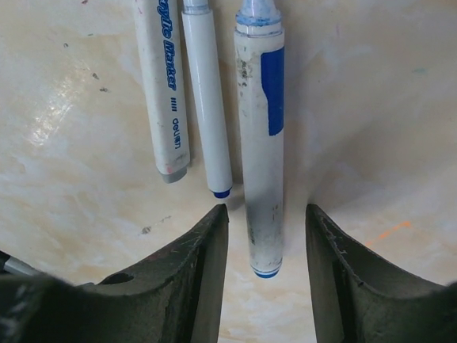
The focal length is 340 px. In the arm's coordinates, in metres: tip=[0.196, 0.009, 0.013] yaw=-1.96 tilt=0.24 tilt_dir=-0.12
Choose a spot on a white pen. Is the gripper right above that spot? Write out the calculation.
White pen: at (198, 14)
Going straight down, the gripper lands at: (267, 208)
Error right in the image: about -0.019 m
Error up in the image: about 0.081 m
Image right, in the arm's axes = (cos(yaw), sin(yaw)) = (cos(-1.96), sin(-1.96)) = (-0.379, -0.925)
Image up, in the arm's axes = (-sin(yaw), cos(yaw)) = (0.925, -0.379)
Move = error right * image right + error up * image up = -0.019 * (-0.379, -0.925) + 0.081 * (0.925, -0.379) = (0.082, -0.013) m
Goal = tip + move = (0.196, 0.009) + (0.082, -0.013) = (0.278, -0.004) m
Distance to move = sqrt(0.082^2 + (-0.013)^2) = 0.083 m
Lined up (within 0.02 m)? 0.083 >= 0.02, so no
